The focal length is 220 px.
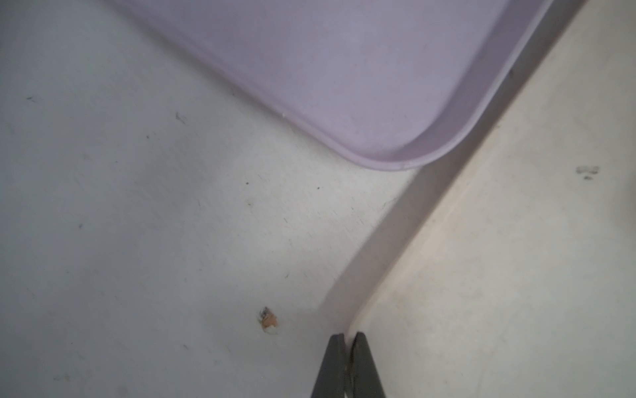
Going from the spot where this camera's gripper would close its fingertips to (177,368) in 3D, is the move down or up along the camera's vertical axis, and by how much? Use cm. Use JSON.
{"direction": "down", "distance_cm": 2.5}

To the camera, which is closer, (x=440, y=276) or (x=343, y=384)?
(x=343, y=384)

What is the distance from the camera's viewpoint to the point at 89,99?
102mm

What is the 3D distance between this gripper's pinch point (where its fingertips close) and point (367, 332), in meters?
0.020

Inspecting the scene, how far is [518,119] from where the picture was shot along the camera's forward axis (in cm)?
9.1

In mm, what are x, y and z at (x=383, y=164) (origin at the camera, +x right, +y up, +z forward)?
(23, 14, 87)

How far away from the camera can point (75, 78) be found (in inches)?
4.01

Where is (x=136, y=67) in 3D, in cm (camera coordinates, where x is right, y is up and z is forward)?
(-8.3, 5.6, 9.8)

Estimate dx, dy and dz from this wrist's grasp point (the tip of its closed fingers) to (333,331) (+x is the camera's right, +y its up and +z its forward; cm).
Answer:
(0.4, -0.4, 0.5)

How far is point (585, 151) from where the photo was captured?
9.3cm

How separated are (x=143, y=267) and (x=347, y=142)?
0.109 meters

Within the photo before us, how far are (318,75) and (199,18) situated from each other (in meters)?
0.056

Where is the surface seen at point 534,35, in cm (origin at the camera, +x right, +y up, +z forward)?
(8.5, 6.3, 8.9)

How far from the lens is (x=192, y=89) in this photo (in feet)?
0.317

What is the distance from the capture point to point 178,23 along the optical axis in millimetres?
95

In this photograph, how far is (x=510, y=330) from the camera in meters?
0.099

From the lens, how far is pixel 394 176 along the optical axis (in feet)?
0.300

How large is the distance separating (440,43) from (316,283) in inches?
4.22

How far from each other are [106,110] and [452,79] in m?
0.152

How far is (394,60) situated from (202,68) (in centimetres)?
8.1

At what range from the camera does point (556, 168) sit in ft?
0.307

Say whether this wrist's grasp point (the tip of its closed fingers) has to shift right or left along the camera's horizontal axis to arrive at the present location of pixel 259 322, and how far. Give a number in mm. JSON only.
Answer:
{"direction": "left", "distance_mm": 30}

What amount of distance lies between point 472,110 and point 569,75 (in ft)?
0.147

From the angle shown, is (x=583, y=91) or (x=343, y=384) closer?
(x=343, y=384)

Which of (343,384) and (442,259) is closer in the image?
(343,384)
